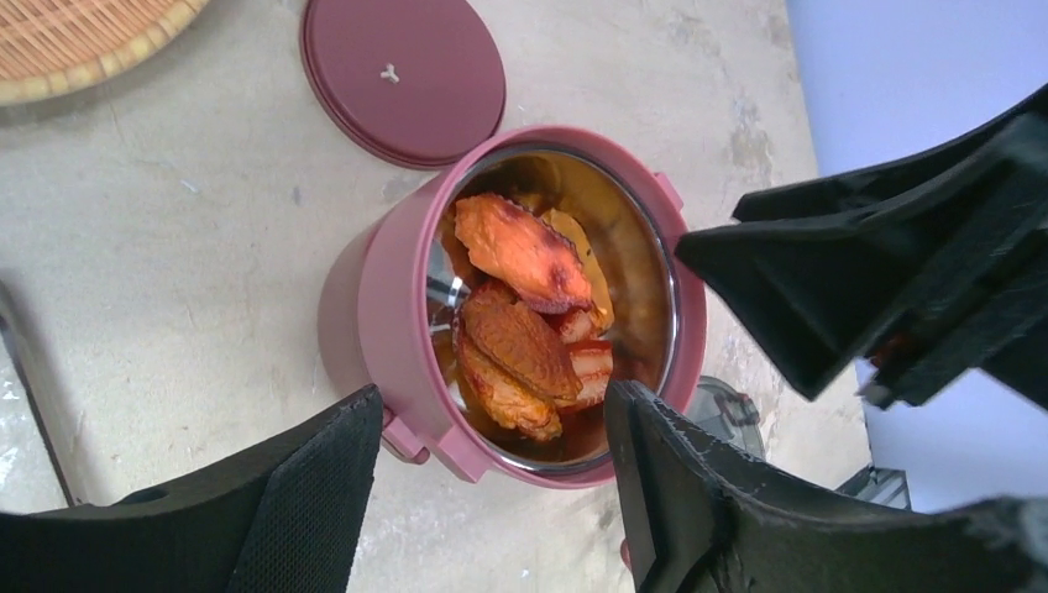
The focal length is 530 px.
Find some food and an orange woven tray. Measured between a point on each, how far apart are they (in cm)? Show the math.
Food: at (522, 253), depth: about 23.9 cm
Orange woven tray: at (74, 42), depth: about 24.6 cm
Gap across the image: about 23.0 cm
Depth gap = 24.6 - 23.9 = 0.7 cm
Straight-line distance = sqrt(gap across the image^2 + depth gap^2) = sqrt(23.0^2 + 0.7^2) = 23.0 cm
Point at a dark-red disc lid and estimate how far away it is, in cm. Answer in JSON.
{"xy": [405, 73], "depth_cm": 34.7}
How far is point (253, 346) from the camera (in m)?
0.289
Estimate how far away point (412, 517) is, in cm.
33.0
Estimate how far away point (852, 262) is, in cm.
16.8
